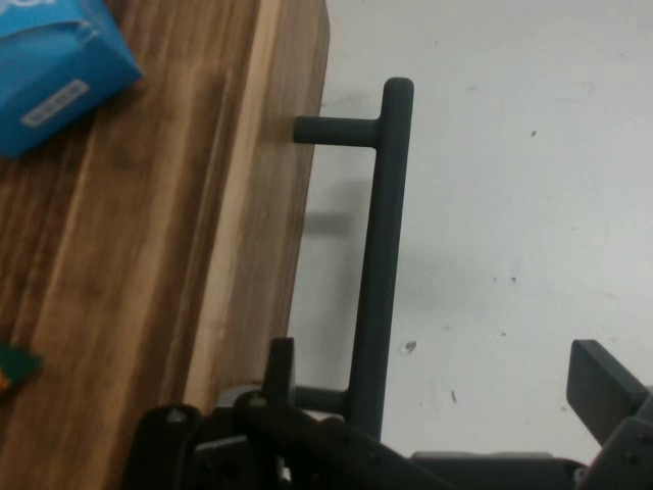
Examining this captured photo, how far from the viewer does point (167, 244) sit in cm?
21.3

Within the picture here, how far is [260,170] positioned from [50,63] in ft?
0.272

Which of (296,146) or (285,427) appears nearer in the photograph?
(285,427)

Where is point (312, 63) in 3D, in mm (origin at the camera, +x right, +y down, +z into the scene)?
(-8, -97, 332)

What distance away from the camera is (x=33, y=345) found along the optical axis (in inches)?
8.03

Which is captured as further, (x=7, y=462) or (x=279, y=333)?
(x=279, y=333)

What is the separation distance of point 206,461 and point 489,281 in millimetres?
240

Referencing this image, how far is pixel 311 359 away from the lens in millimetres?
328

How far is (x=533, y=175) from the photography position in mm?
345

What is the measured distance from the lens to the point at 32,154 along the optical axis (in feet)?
0.760

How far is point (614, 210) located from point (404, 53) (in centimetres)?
15.5

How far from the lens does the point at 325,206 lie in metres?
0.357

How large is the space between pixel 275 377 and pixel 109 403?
7.7 centimetres

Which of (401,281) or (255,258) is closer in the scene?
(255,258)

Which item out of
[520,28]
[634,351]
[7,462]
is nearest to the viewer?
[7,462]

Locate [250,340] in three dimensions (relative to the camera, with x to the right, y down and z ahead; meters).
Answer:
(-0.031, 0.039, 0.252)

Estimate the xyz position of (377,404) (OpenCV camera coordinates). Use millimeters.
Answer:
(20, 65, 252)

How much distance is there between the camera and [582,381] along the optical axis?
165 mm

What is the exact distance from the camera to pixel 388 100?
294 millimetres

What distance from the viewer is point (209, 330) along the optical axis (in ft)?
0.692

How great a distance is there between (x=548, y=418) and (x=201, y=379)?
182 millimetres

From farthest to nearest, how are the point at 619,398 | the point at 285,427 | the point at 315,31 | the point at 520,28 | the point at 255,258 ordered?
the point at 520,28 > the point at 315,31 > the point at 255,258 > the point at 619,398 > the point at 285,427

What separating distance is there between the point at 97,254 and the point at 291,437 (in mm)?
128
